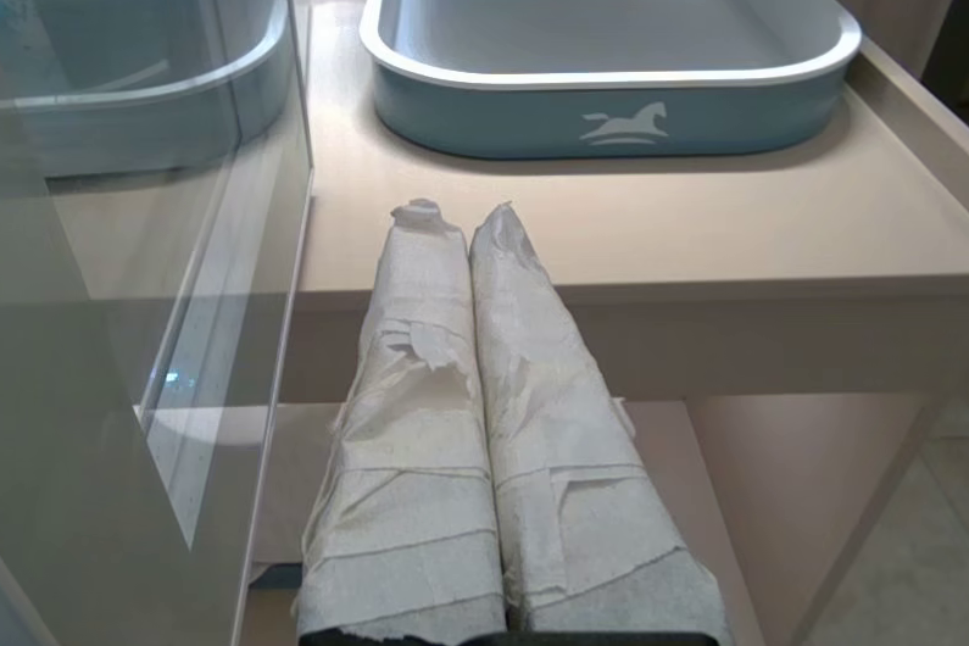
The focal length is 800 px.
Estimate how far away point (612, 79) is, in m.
0.50
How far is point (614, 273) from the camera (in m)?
0.44
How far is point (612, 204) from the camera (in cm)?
49.5
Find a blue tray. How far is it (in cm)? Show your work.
Pixel: (613, 110)
Edges: (365, 45), (860, 32)
Size in the image = √((860 − 365)² + (45 − 32)²) = 495 px
Real size ≈ 33.4 cm
Distance = focal length × real size ÷ size in the image = 800 × 33.4 ÷ 495 = 54.0 cm
